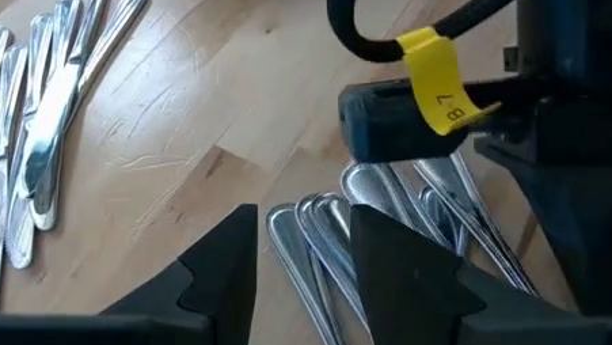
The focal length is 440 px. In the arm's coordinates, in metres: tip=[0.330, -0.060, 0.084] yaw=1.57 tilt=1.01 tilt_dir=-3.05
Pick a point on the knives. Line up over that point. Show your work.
Knives: at (0, 156)
Where the gripper would land: (324, 324)
Gap right in the image ≈ -0.188 m
Gap up in the image ≈ 0.106 m
Image right, in the arm's axes = (cos(yaw), sin(yaw)) = (cos(1.57), sin(1.57)) = (0.001, 1.000)
Image up, in the arm's axes = (-sin(yaw), cos(yaw)) = (-1.000, 0.001)
Move = gap right · image right + gap up · image up = -0.188 · (0.001, 1.000) + 0.106 · (-1.000, 0.001) = (-0.106, -0.188) m
Goal = tip + move = (0.330, -0.060) + (-0.106, -0.188) = (0.224, -0.248) m
Distance to move = √((-0.106)² + (-0.188)²) = 0.216 m
Lined up before the move (within 0.02 m)? 0.216 ≥ 0.02, so no
